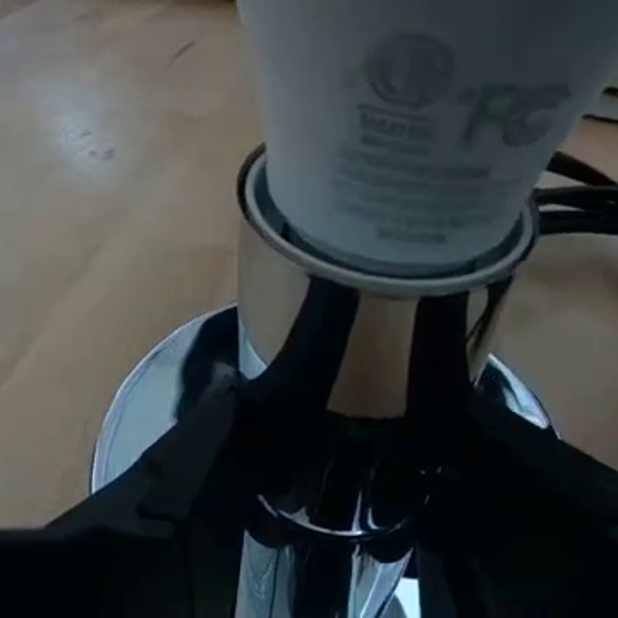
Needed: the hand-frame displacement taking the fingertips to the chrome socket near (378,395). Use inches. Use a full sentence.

Along the gripper's own axes, the chrome socket near (378,395) is offset from the fingertips by 0 in right, 1 in up and 1 in back.

